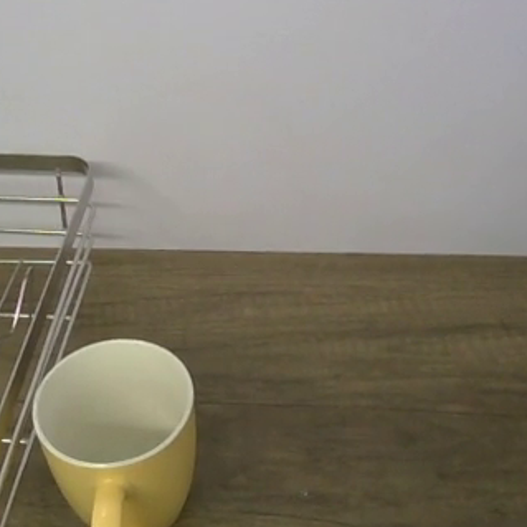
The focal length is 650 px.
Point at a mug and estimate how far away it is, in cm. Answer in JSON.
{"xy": [116, 402], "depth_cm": 37.1}
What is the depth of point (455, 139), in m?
0.49
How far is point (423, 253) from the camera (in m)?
0.57
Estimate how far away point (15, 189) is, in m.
0.52
